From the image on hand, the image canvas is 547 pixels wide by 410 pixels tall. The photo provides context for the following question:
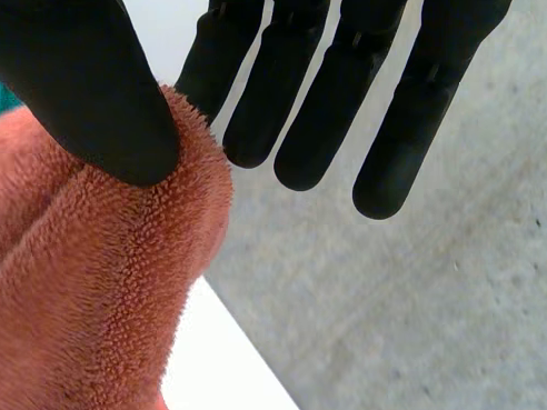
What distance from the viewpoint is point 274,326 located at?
0.72m

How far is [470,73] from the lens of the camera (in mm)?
649

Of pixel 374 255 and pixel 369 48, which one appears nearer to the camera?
pixel 369 48

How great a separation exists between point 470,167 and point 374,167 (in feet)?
1.83

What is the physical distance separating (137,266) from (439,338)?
59.6 centimetres

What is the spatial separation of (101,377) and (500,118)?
0.65 metres

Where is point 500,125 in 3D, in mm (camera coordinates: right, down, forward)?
(310, -109, 618)

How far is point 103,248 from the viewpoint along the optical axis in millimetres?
89

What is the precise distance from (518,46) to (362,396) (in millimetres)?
538

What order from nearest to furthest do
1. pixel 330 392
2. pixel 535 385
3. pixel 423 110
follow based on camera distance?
pixel 423 110, pixel 535 385, pixel 330 392

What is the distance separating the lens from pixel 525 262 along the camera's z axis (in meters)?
0.57

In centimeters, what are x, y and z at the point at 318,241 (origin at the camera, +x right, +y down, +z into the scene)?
(7.1, 5.9, 70.9)

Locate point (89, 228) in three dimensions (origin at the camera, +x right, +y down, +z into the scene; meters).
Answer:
(-0.038, 0.005, 0.089)

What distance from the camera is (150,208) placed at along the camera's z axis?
0.294ft

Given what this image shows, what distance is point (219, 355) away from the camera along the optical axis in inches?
24.66

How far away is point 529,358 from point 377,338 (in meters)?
0.18

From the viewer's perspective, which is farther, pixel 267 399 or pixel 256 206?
pixel 256 206

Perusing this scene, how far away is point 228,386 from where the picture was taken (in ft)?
1.91

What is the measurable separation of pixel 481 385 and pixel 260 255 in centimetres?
36.8

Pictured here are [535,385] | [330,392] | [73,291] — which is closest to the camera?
[73,291]

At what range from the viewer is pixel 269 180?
0.77m

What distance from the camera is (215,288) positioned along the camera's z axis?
2.573ft

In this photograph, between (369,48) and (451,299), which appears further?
(451,299)
